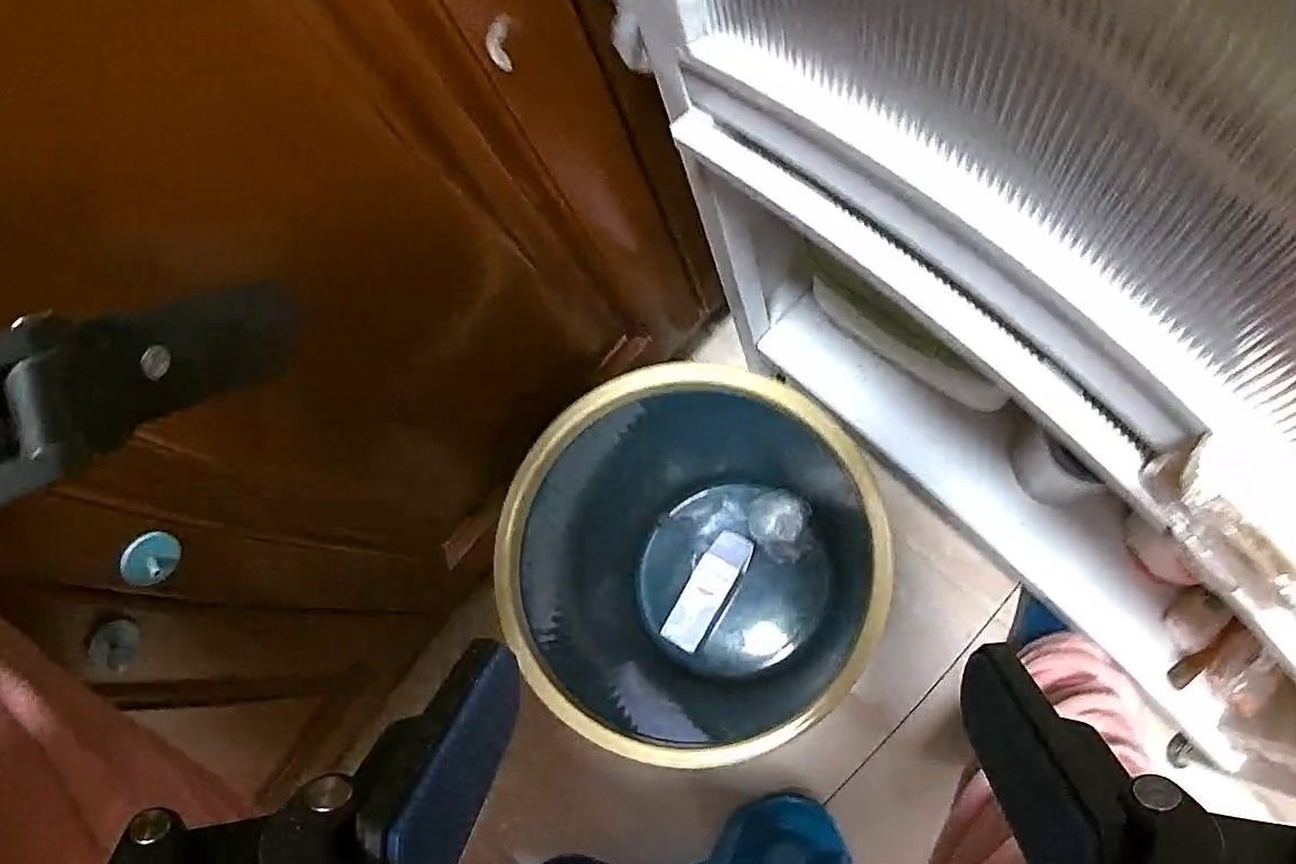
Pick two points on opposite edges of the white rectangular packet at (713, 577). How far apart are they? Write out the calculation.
Actual size ≈ 11.3 cm
Edge pixels: (674, 646), (738, 535)
Size in the image = √((738 − 674)² + (646 − 535)²) = 128 px
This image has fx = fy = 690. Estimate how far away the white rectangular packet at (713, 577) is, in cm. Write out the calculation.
Distance from the camera = focal length × actual size / size in the image = 690 × 11.3 / 128 = 60.9 cm
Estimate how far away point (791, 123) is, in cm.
21.5
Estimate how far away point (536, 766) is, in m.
0.60
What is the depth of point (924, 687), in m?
0.58
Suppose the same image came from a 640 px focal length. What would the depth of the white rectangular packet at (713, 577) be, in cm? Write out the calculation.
Distance from the camera = focal length × actual size / size in the image = 640 × 11.3 / 128 = 56.5 cm
